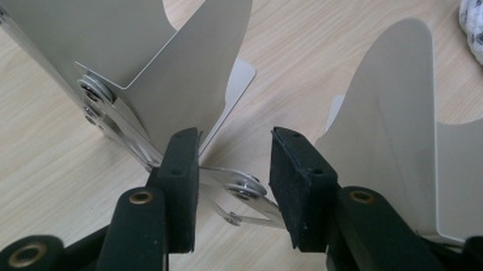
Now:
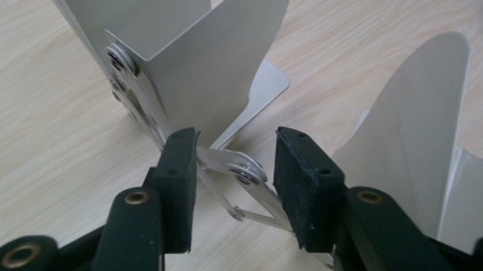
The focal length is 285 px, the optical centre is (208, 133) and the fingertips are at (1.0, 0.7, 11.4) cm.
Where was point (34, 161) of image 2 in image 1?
[0, 186]
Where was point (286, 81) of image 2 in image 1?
[253, 71]
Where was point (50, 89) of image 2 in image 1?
[12, 109]
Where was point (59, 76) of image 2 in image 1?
[20, 95]
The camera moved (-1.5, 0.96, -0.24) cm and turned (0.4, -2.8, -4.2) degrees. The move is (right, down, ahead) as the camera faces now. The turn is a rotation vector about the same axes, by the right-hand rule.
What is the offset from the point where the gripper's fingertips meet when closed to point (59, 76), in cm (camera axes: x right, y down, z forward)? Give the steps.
In image 1: (20, 95)
Lens distortion: small, but the point shifts too little to triangulate reliably
Depth ≈ 28.7 cm
Right of the camera = (x − centre x) × depth ÷ focal length = (59 − 208) × 28.7 ÷ 285 = -15.0 cm
Down from the camera = (y − centre y) × depth ÷ focal length = (76 − 133) × 28.7 ÷ 285 = -5.7 cm
From the fingertips = (right, down, depth) − fingertips = (-15.0, -5.7, 28.7) − (1.0, 0.7, 11.4) = (-16.0, -6.4, 17.3) cm
If I closed now, would that point be between the fingertips? no
